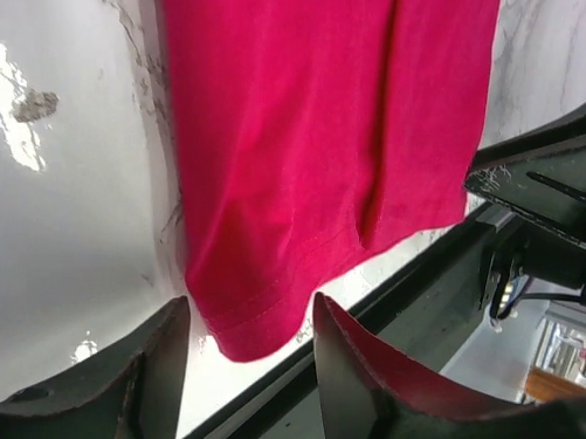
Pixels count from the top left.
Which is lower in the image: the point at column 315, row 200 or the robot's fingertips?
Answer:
The robot's fingertips.
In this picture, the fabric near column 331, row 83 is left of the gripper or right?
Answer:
Right.
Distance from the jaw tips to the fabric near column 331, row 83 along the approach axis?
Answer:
8 centimetres.
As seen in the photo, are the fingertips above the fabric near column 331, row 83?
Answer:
No.
